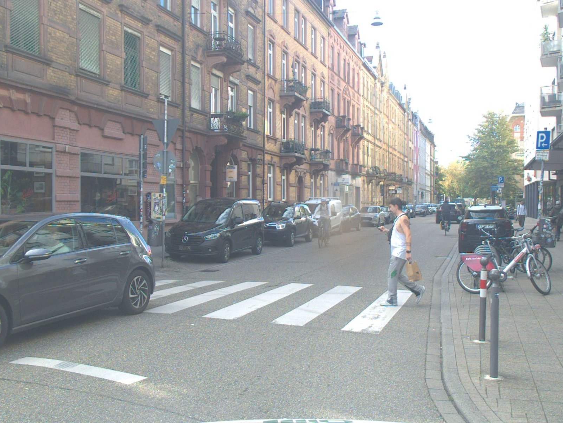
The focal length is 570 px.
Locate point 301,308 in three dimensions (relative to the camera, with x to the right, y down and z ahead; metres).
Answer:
(0.30, 1.42, 8.81)

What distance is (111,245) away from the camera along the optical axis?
769cm

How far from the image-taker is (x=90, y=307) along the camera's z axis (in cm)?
706

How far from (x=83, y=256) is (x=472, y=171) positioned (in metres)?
71.0

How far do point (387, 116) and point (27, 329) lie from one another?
73.6 meters

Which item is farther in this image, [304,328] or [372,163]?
[372,163]

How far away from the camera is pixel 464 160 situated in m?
73.7

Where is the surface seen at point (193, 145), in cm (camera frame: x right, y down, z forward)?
(-381, -270, 2448)

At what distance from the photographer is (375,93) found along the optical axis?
2698 inches

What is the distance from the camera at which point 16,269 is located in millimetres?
6008

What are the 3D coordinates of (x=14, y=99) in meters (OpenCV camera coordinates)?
(-6.98, -2.78, 14.82)

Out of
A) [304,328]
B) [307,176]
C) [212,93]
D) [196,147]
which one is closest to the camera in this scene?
[304,328]

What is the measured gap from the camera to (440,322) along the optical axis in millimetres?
7937

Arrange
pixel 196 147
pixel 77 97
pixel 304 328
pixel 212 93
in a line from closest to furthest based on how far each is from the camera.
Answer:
pixel 304 328 → pixel 77 97 → pixel 196 147 → pixel 212 93

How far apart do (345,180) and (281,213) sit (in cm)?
2615

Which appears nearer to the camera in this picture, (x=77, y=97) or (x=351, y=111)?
(x=77, y=97)

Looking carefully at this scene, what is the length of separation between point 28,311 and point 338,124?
4456cm

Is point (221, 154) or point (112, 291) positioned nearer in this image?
point (112, 291)

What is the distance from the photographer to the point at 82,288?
22.7 ft

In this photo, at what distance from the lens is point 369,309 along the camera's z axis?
8.75 metres

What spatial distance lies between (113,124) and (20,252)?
13.7 m

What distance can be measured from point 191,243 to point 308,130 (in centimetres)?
2624

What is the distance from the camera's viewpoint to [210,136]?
25661mm
